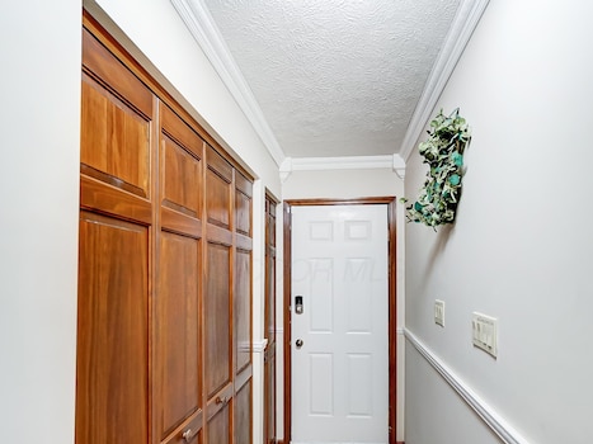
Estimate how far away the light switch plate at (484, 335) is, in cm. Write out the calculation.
Edge pixels: (473, 312), (496, 358)
True size ~ 16.5 cm
Size in the image = sqrt((496 - 473)**2 + (358 - 312)**2) = 51 px
Focal length ~ 360 px
Depth = focal length * true size / size in the image = 360 * 16.5 / 51 = 116.5 cm
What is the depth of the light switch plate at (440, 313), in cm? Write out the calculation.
Edge pixels: (439, 300), (439, 326)
True size ~ 12.9 cm
Size in the image = 326 - 300 = 26 px
Depth = focal length * true size / size in the image = 360 * 12.9 / 26 = 178.6 cm
